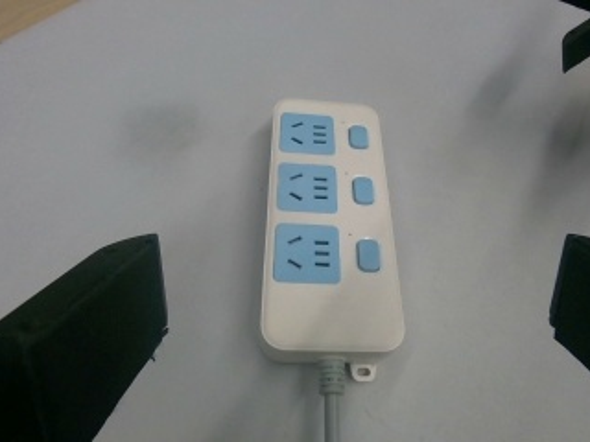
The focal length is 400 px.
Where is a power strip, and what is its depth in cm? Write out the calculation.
Pixel: (330, 293)
Edges: (265, 236), (394, 243)
Span in the image = √((394 − 265)² + (243 − 236)²) = 129 px
Physical span ≈ 7.0 cm
Distance from the camera = focal length × physical span / span in the image = 400 × 7.0 / 129 = 21.7 cm
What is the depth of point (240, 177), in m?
0.268
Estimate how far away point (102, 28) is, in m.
0.330
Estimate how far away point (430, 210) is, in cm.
26.9
